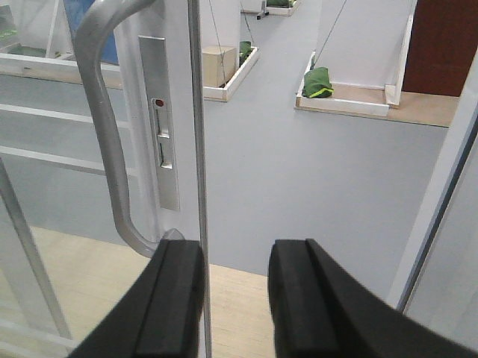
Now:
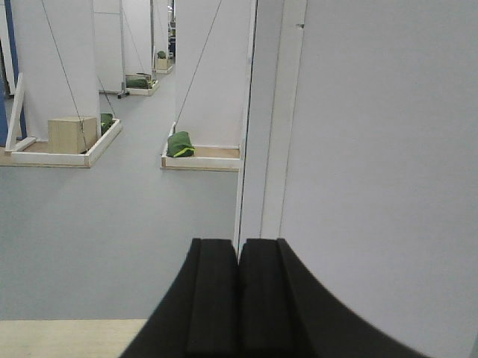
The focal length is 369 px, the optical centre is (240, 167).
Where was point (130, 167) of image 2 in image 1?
[264, 104]
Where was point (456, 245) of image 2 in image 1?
out of view
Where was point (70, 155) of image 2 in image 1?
[210, 88]
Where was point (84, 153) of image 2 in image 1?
[223, 86]
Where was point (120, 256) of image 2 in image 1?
[250, 205]
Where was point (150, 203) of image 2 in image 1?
[281, 149]
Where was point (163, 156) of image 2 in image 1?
[299, 95]
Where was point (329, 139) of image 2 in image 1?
out of view
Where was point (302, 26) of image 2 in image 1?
out of view
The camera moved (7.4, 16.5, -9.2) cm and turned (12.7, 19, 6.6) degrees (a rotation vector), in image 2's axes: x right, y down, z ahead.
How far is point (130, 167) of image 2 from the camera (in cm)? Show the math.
In image 1: (264, 104)
Lens distortion: small
Corrected for the turn = (264, 104) rotated by (-12.7, -19, -6.6) degrees = (137, 191)
Shift in y = 191 - 167 = 24 px
Pixels from centre = 191 - 167 = 24 px
Depth = (focal length * move down - pixels from centre * move ahead) / shift = (369 * 16.5 - 24 * (-9.2)) / 24 = (6088.5 - (-220.8)) / 24 = 6309.3 / 24 = 262.9 cm
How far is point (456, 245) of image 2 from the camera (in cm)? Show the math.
In image 1: out of view, so can't triangulate
Estimated depth: about 60.4 cm
